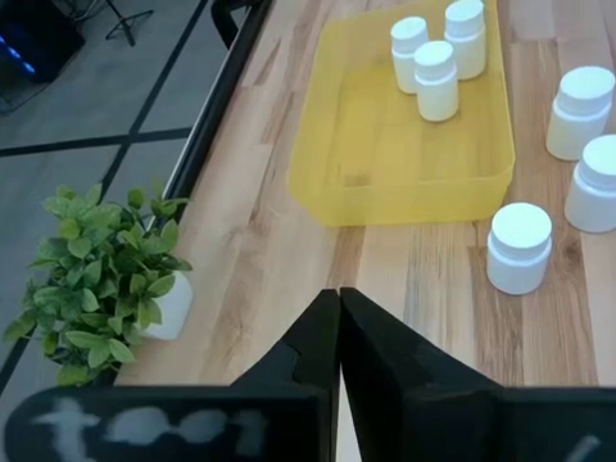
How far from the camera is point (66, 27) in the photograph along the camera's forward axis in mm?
2664

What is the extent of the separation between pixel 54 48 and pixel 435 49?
2.996 m

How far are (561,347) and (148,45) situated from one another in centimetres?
278.2

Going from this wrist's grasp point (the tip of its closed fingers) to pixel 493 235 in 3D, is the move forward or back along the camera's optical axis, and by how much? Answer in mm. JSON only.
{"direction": "forward", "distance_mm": 173}

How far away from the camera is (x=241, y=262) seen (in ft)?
1.394

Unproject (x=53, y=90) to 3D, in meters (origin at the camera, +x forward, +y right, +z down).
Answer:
(2.624, -1.628, -0.898)

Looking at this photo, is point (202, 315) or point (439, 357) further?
point (202, 315)

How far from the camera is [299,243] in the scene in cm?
41.3

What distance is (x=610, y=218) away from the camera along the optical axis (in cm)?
30.7

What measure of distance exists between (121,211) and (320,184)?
19.6 centimetres

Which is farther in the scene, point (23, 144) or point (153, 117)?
point (23, 144)

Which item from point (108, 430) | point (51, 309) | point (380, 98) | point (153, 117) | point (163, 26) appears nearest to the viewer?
point (108, 430)

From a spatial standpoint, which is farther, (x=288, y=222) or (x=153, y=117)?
(x=153, y=117)

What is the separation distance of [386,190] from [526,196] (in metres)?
0.125

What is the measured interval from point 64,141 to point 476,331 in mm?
2471

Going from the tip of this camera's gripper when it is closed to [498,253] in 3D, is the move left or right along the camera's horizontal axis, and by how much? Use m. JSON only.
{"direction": "right", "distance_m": 0.122}

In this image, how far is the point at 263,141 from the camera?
514mm

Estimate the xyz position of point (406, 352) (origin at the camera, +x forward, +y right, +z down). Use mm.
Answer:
(69, 16, 20)

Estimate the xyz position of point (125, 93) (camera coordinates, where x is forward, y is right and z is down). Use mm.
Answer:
(2299, -1019, -768)

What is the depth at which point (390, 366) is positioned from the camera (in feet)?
0.209

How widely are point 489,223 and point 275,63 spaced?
392mm

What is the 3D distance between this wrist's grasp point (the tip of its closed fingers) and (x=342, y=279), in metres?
0.269

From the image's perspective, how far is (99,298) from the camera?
0.321 m

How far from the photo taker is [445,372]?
0.202 ft

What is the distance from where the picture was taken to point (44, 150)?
2253mm

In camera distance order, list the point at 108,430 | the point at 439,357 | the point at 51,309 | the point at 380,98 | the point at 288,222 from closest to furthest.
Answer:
1. the point at 108,430
2. the point at 439,357
3. the point at 51,309
4. the point at 288,222
5. the point at 380,98

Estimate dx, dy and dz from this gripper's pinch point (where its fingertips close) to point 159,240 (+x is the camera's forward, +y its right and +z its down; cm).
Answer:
(22.4, -12.9, -1.2)
